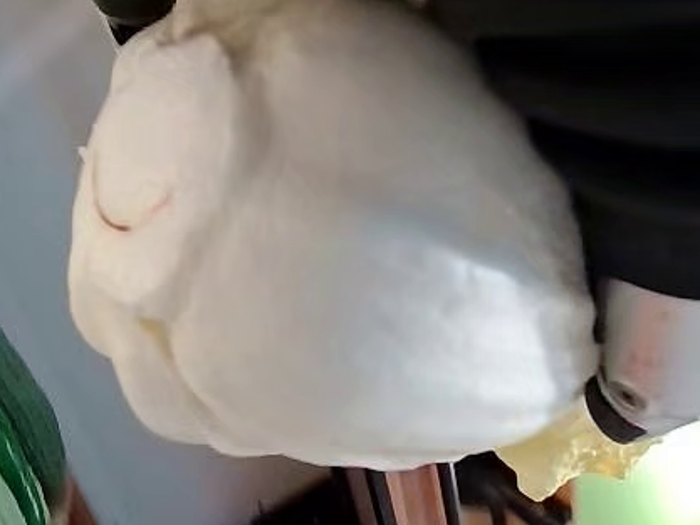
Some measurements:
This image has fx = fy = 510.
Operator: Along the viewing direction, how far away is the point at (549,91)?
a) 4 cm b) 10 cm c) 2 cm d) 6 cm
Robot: d) 6 cm
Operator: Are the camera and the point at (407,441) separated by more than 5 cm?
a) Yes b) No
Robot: a) Yes
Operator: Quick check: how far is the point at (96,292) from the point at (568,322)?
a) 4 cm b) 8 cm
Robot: b) 8 cm
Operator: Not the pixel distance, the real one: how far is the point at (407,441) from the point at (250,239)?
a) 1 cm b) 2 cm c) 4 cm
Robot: c) 4 cm
